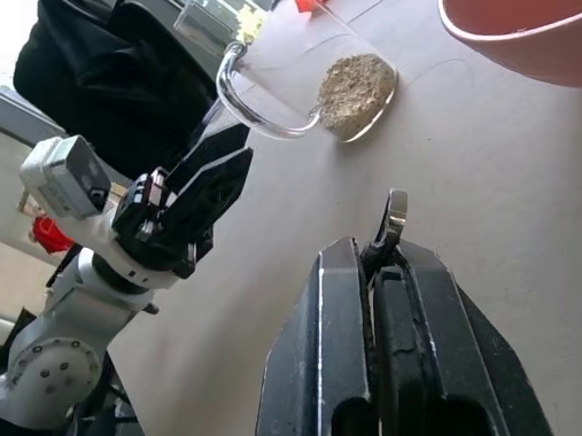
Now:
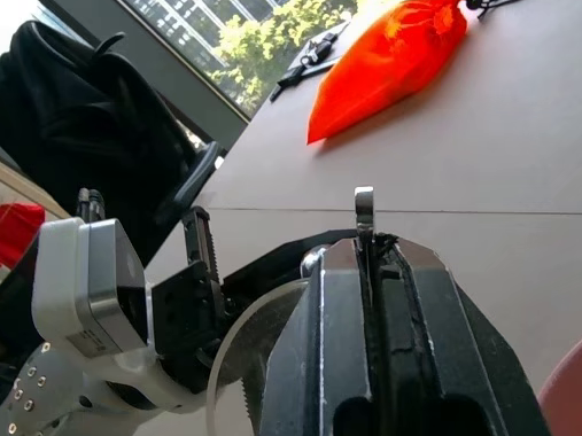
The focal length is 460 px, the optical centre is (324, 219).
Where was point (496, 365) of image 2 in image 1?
on the gripper
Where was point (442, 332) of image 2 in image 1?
on the gripper
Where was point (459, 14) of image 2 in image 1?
out of view
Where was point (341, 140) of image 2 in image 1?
out of view
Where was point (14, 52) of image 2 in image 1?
[41, 17]
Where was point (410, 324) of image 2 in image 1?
on the gripper
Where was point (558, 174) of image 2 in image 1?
out of view
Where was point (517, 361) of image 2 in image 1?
on the gripper
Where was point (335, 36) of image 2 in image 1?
out of view
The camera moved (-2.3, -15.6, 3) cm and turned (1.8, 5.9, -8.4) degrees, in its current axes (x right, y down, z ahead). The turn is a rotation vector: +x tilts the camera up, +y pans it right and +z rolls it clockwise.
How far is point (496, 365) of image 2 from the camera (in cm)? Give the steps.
Same point in image 1: it moves with the camera, so can't triangulate
Depth by eye ~ 6.2 cm
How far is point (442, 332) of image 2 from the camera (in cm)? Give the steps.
Same point in image 1: it moves with the camera, so can't triangulate
Depth by eye ~ 6.4 cm
